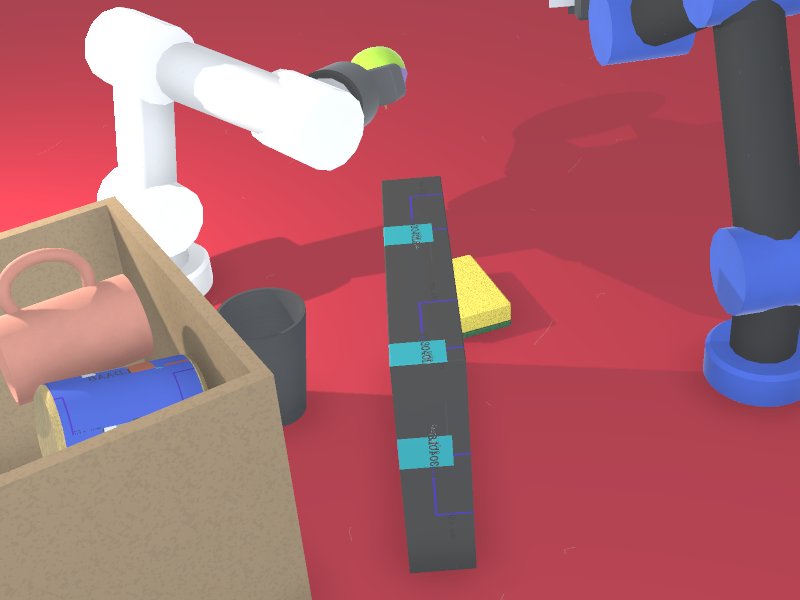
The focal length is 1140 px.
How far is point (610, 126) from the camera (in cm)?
147.7
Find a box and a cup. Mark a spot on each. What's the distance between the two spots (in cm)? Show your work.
Box: pixel (428, 377), depth ~ 76.3 cm
Cup: pixel (277, 348), depth ~ 96.5 cm
Offset across the image ~ 12.3 cm
Depth offset = 96.5 - 76.3 = 20.2 cm
Straight-line distance = sqrt(offset across the image**2 + depth offset**2) = sqrt(12.3**2 + 20.2**2) = 23.7 cm
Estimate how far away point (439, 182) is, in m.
0.963
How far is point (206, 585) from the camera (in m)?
0.778
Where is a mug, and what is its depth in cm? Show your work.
Position in the image: (69, 327)
Edges: (38, 250), (85, 374)
Span in pixels = sqrt((85 - 38)**2 + (374 - 250)**2) = 133 px
Actual span ~ 9.6 cm
Distance from the camera = focal length * actual span / span in pixels = 1140 * 9.6 / 133 = 82.3 cm
